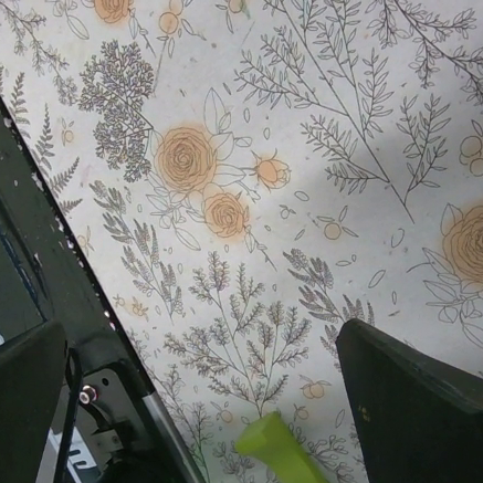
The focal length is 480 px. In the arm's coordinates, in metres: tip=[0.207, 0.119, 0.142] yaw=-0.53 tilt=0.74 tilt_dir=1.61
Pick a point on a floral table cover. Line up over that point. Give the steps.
Floral table cover: at (280, 143)
Where the gripper would land: (314, 242)
Offset right in the image: about -0.021 m
Offset up in the image: about 0.054 m
Image right, in the arm's axes = (cos(yaw), sin(yaw)) = (cos(-0.53), sin(-0.53)) = (0.863, -0.506)
Image up, in the arm's axes = (-sin(yaw), cos(yaw)) = (0.506, 0.863)
Move = offset right * image right + offset up * image up = -0.021 * (0.863, -0.506) + 0.054 * (0.506, 0.863) = (0.009, 0.057) m
Target = tip + move = (0.207, 0.119) + (0.009, 0.057) = (0.216, 0.176) m
Distance to move = sqrt(0.009^2 + 0.057^2) = 0.058 m
Lined up already (within 0.02 m)? 0.058 >= 0.02, so no
